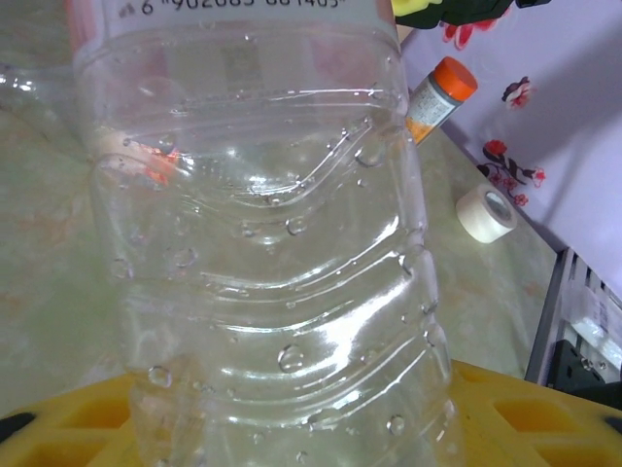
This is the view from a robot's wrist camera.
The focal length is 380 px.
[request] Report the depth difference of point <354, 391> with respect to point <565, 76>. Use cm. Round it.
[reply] -44 cm
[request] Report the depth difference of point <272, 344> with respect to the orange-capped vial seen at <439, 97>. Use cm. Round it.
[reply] -35 cm
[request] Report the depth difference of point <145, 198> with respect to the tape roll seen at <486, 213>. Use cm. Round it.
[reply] -37 cm
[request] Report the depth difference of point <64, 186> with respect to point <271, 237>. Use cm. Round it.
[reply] 17 cm
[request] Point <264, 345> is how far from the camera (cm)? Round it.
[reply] 7 cm
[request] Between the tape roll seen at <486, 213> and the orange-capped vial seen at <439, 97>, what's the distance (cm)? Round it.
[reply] 14 cm
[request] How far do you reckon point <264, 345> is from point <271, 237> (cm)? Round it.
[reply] 2 cm
